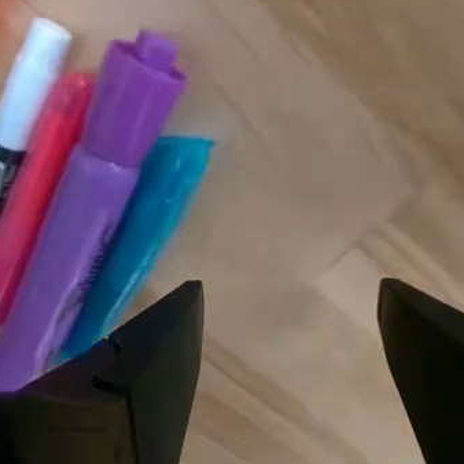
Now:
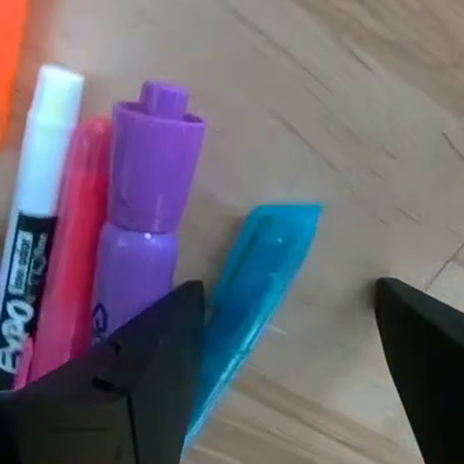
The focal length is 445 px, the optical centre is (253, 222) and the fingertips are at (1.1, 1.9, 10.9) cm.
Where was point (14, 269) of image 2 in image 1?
out of view
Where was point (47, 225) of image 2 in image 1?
[16, 158]
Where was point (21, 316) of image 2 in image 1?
out of view
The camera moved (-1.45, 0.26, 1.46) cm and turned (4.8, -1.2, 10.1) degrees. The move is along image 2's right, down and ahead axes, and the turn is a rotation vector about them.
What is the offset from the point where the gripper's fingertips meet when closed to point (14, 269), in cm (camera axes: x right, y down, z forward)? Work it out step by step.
In image 1: out of view, so can't triangulate
Depth ≈ 9.8 cm
Right of the camera = (x - centre x) × depth / focal length = (14 - 253) × 9.8 / 445 = -5.3 cm
Down from the camera = (y - centre y) × depth / focal length = (269 - 222) × 9.8 / 445 = 1.0 cm
Offset = (right, down, depth) - fingertips = (-5.3, 1.0, 9.8) - (1.1, 1.9, 10.9) = (-6.4, -0.9, -1.1) cm
If I closed now, would that point be between the fingertips? no
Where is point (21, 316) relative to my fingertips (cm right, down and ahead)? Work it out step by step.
In image 1: out of view, so can't triangulate
Depth ≈ 10.1 cm
Right of the camera = (x - centre x) × depth / focal length = (21 - 253) × 10.1 / 445 = -5.3 cm
Down from the camera = (y - centre y) × depth / focal length = (316 - 222) × 10.1 / 445 = 2.1 cm
Offset = (right, down, depth) - fingertips = (-5.3, 2.1, 10.1) - (1.1, 1.9, 10.9) = (-6.4, 0.2, -0.8) cm
If I closed now, would that point be between the fingertips? no
